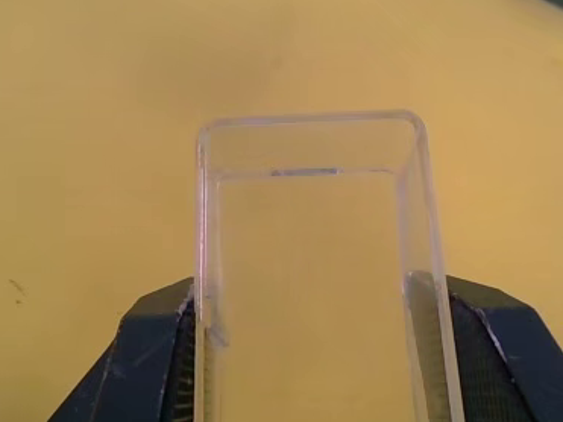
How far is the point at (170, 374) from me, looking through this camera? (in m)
0.068 meters
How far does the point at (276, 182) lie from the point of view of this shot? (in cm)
11.9 centimeters
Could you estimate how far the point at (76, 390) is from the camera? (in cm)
6.6 centimeters
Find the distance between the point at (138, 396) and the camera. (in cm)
6.4 centimeters
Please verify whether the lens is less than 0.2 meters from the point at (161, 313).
yes
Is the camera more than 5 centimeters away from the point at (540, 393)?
yes
